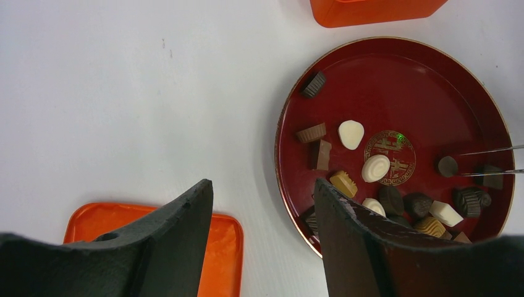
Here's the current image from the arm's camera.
If you spun the picture half a turn, which of the orange lid at (x=99, y=218) or the round tan emblem at (x=388, y=143) would sit lower in the frame?
the round tan emblem
If a grasp were aimed at the exact centre of this view, on which side of the red plate at (x=399, y=88) would the gripper close, left or right?
left
A pointer held at the orange lid at (x=99, y=218) should indicate the round tan emblem at (x=388, y=143). Which way in the image does it aim horizontally, right or left?
right
Which side of the gripper, from the camera's view, would a correct description put the chocolate at (x=390, y=197) on, right or left?
right
